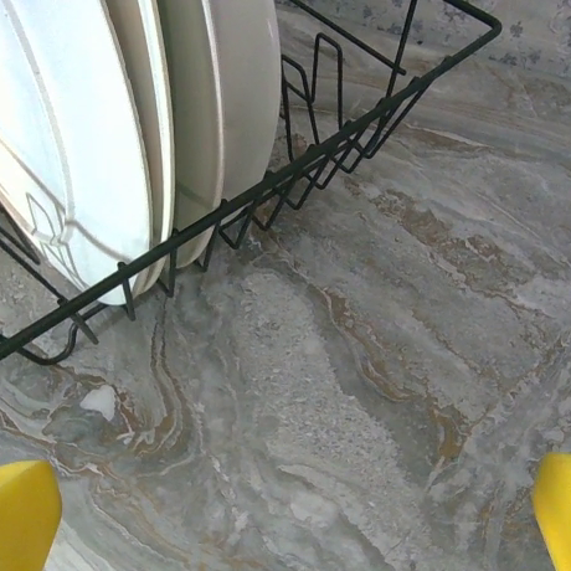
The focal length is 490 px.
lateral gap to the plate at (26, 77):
left 4.0 in
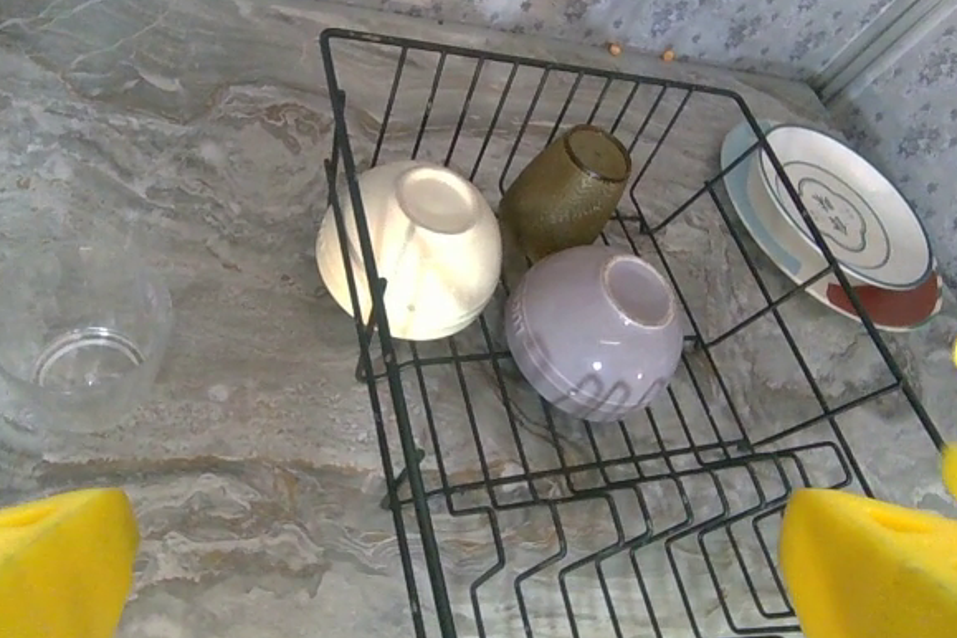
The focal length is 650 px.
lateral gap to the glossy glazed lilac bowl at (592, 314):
right 3.1 in
